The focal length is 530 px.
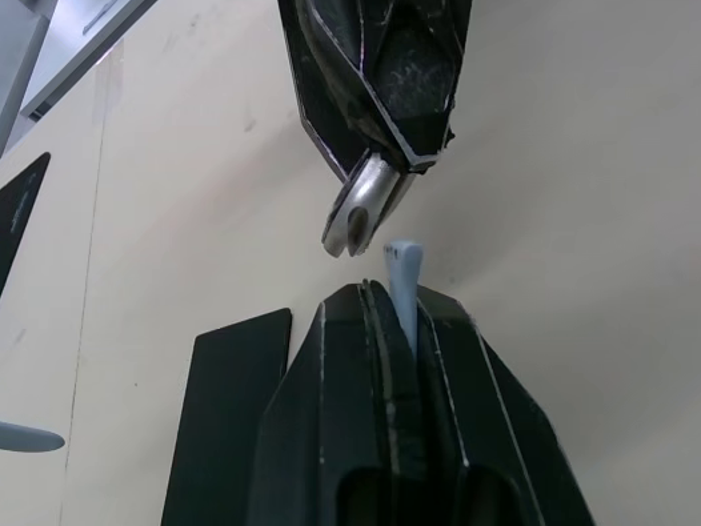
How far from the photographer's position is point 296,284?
0.222 meters

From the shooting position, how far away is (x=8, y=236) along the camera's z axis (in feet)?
1.562

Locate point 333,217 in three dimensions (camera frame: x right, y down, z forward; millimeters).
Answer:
(-3, -8, 93)

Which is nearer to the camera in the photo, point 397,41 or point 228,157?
point 397,41

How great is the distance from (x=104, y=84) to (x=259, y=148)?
0.344 m

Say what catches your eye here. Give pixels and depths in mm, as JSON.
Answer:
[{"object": "pale grey-blue strap", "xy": [401, 273], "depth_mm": 78}]

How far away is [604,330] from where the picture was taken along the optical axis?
0.461 feet

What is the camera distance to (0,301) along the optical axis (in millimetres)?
425

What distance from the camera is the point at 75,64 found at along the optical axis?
766 mm

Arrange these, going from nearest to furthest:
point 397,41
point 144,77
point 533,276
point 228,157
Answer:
point 397,41 < point 533,276 < point 228,157 < point 144,77

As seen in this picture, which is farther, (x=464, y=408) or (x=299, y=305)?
(x=299, y=305)

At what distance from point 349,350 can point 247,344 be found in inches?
6.44

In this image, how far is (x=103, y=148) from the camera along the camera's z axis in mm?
457

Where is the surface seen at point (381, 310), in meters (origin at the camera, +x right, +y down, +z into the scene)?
(0.004, 0.007, 0.077)

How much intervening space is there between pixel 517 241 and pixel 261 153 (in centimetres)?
16.5

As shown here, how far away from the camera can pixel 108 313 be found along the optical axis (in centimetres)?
31.0

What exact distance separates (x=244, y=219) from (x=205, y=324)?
0.188 feet

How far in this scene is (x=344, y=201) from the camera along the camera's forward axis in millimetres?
89
